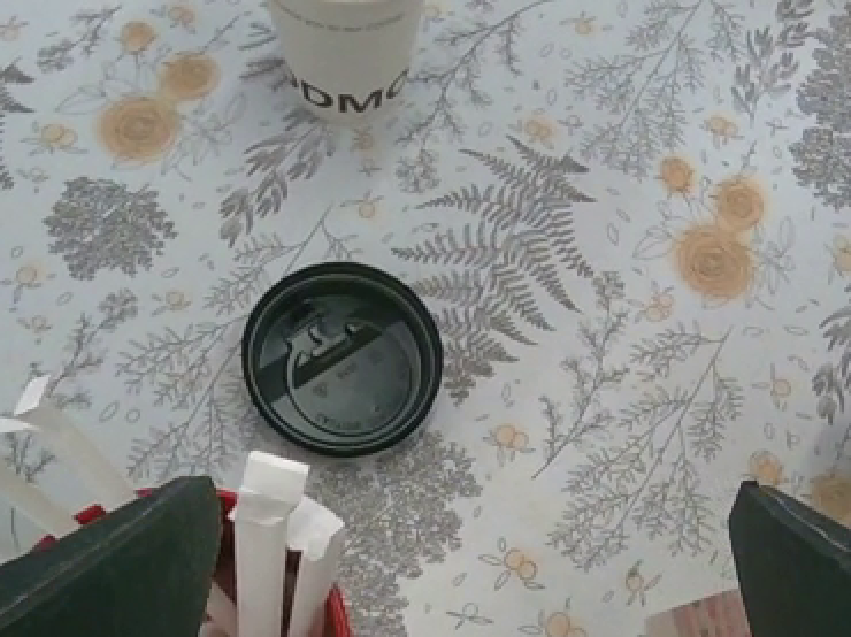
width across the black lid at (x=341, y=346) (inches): 3.6
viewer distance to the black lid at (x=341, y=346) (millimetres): 429
